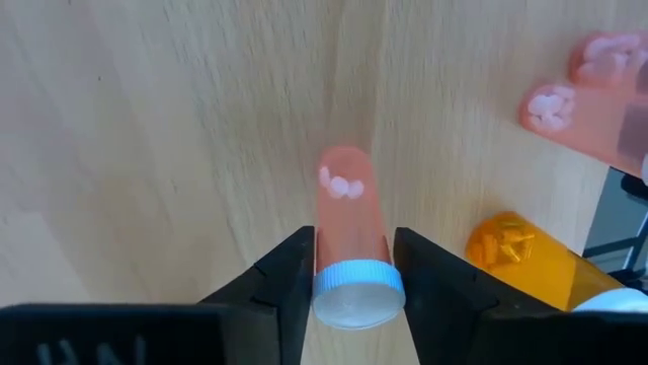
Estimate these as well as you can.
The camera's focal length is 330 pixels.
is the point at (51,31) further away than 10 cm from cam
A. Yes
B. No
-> A
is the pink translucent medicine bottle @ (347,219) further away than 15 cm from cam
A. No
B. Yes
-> A
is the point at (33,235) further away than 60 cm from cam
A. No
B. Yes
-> A
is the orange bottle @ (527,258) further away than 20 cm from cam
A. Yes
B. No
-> B
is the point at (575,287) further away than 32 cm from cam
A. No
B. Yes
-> A
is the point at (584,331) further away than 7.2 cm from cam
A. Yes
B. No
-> B
